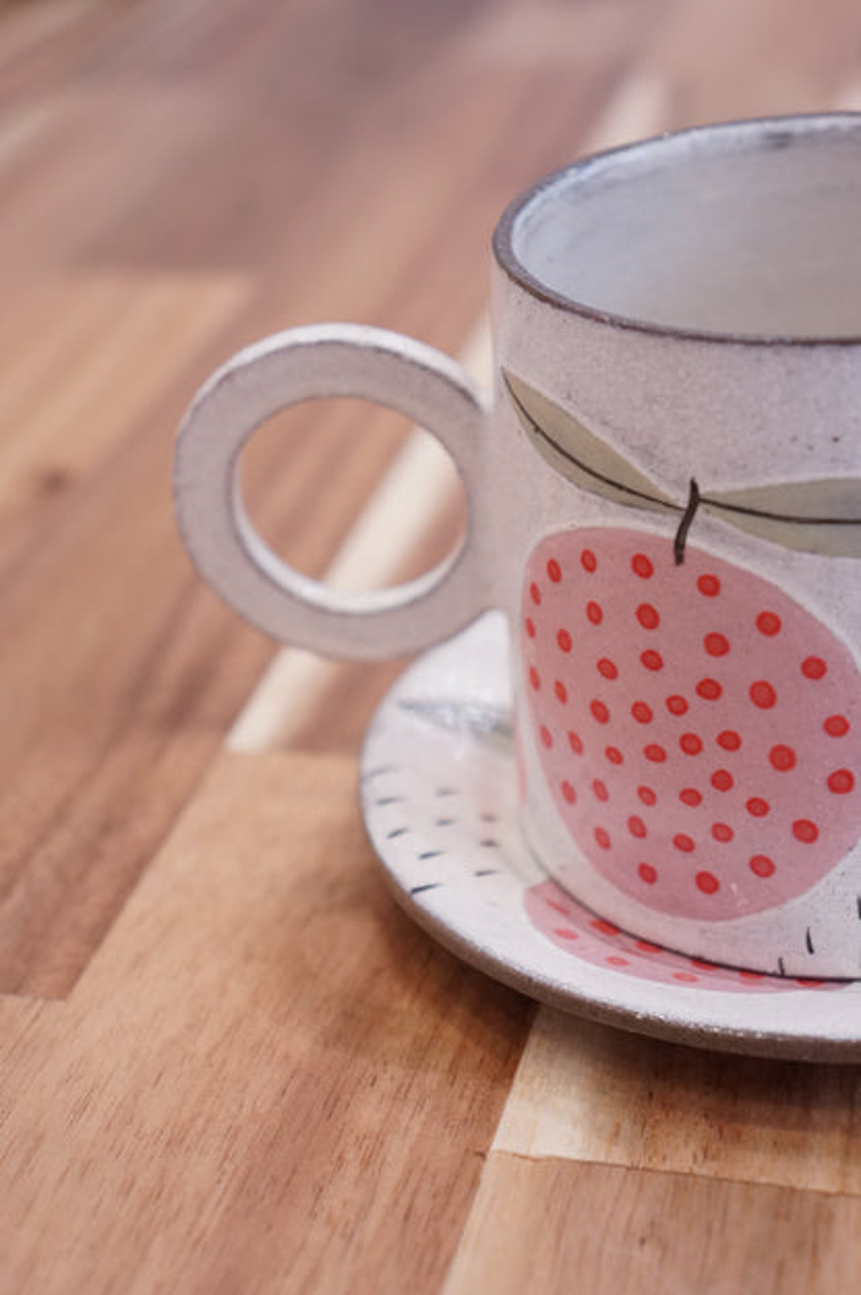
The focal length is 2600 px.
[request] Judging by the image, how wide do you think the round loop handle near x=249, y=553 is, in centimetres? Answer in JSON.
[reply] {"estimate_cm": 4.2}
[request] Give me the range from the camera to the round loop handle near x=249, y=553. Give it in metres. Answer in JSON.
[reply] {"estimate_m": 0.333}
